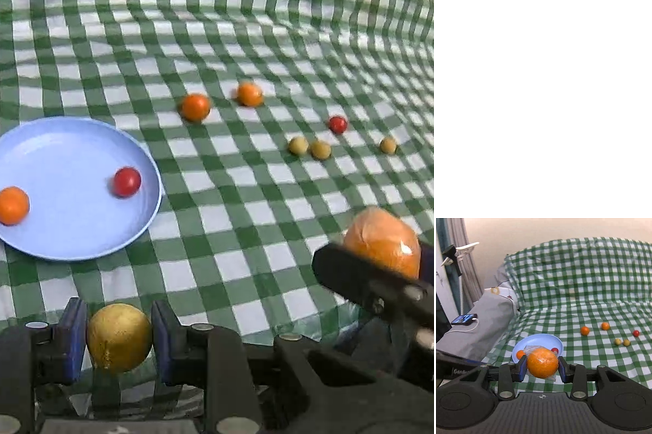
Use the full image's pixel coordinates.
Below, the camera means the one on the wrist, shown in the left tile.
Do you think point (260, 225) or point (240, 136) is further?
point (240, 136)

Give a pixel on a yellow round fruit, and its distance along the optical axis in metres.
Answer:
[118, 338], 0.121 metres

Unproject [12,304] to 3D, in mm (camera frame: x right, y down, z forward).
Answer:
(-175, 79, 315)

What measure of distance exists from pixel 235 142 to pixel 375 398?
484 millimetres

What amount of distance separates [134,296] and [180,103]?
0.988ft

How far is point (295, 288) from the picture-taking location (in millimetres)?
420

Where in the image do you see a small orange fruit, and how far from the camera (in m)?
[10,205], 0.347 m

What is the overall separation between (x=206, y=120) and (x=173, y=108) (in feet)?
0.161

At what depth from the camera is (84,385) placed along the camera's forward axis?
31.2cm

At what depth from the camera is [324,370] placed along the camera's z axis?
89 millimetres

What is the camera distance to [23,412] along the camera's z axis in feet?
0.192

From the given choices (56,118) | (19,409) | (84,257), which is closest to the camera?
(19,409)

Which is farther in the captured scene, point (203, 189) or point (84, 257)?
point (203, 189)

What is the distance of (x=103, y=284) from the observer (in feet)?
1.168

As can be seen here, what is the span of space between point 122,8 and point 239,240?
0.505 m

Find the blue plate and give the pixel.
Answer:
(72,238)

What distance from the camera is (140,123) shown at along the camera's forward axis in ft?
1.679

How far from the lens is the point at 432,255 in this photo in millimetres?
165

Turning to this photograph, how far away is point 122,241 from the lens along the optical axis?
1.253 ft

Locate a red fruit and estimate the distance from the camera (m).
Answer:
[125,181], 0.414 m

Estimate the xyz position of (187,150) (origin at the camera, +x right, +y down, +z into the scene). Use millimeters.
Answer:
(-36, -83, 502)
